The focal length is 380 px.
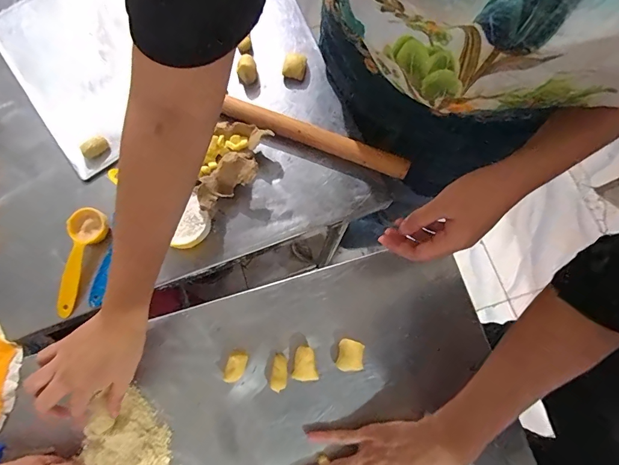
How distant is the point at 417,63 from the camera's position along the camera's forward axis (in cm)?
29.1

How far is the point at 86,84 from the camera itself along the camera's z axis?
566mm

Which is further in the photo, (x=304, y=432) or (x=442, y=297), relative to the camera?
(x=442, y=297)

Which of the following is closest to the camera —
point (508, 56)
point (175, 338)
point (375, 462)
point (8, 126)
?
point (508, 56)

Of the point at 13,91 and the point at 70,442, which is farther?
the point at 13,91

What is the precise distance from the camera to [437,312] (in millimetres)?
517

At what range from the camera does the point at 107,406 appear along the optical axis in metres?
0.443

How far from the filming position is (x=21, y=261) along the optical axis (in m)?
0.487

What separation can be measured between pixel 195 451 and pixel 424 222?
37.7 cm

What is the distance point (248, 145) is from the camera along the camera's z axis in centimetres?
53.2

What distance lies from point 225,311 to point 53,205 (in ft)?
0.945

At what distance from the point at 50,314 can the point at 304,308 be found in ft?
1.083

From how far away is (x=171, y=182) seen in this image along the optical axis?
348 mm

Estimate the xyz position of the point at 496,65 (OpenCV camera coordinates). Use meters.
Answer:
(0.119, -0.107, 0.254)

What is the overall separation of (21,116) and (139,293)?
38.3 cm

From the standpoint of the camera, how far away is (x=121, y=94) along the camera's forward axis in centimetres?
57.8

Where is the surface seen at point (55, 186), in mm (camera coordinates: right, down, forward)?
(-365, -66, 524)

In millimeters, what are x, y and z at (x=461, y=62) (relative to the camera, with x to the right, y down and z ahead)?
(102, -115, 269)

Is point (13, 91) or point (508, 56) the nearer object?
point (508, 56)

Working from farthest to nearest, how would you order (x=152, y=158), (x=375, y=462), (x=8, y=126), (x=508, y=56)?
(x=8, y=126)
(x=375, y=462)
(x=152, y=158)
(x=508, y=56)

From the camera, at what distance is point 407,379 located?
1.608 feet

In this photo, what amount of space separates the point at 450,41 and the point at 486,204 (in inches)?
6.46

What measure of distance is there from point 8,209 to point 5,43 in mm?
292
